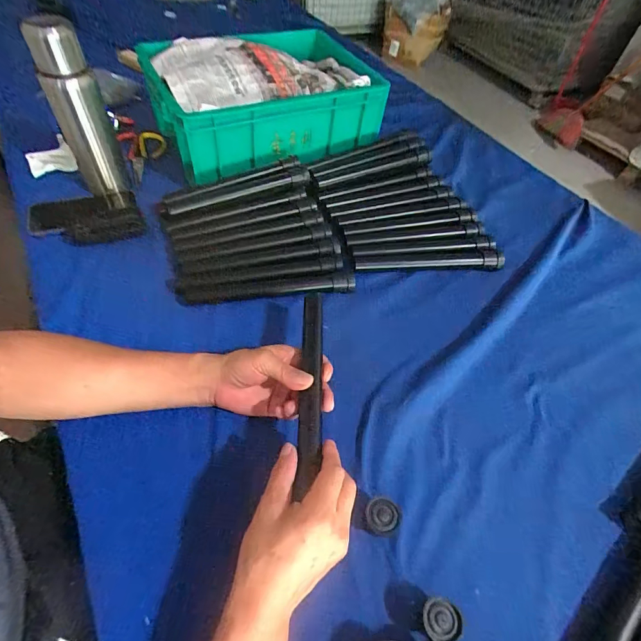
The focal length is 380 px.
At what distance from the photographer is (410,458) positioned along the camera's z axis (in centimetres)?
44.8

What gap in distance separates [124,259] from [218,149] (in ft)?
0.76

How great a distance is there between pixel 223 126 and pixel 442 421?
53.8cm

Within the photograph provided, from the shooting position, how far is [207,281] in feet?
1.83

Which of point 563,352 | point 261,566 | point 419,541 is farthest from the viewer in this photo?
point 563,352

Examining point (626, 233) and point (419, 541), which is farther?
point (626, 233)

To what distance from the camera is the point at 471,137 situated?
2.756ft

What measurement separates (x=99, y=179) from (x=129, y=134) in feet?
0.51

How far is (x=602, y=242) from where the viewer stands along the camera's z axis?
698 mm

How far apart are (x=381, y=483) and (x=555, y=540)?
18.6 cm

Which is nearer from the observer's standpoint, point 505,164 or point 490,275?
point 490,275

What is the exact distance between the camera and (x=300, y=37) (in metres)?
0.75

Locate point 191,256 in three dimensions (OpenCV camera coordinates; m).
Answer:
(-0.195, -0.096, 0.576)

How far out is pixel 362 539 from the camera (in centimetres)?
38.5

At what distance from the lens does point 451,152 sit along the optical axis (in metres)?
0.80

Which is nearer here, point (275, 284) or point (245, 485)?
point (245, 485)

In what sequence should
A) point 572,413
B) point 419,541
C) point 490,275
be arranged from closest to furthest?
point 419,541, point 572,413, point 490,275

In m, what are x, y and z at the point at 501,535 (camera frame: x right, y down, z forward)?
(0.190, 0.226, 0.399)

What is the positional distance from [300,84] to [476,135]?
419 millimetres

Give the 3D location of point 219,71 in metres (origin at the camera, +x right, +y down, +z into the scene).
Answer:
(-0.166, -0.410, 0.628)

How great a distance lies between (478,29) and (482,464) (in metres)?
2.59

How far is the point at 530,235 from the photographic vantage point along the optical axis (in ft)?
2.31

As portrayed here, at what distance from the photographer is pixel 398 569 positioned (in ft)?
1.23
